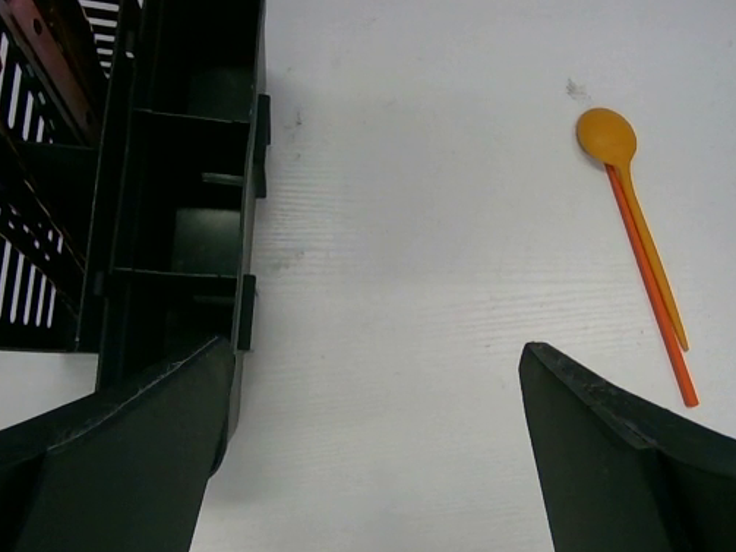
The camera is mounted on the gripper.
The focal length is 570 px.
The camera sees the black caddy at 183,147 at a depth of 278 mm.
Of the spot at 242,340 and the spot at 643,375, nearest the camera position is the spot at 242,340.
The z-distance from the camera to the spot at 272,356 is 332 mm.
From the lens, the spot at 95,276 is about 220 mm away.
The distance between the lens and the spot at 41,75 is 237 mm.
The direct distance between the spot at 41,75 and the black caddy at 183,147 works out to 63 mm.
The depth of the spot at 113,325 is 230 mm.
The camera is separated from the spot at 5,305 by 234 mm.
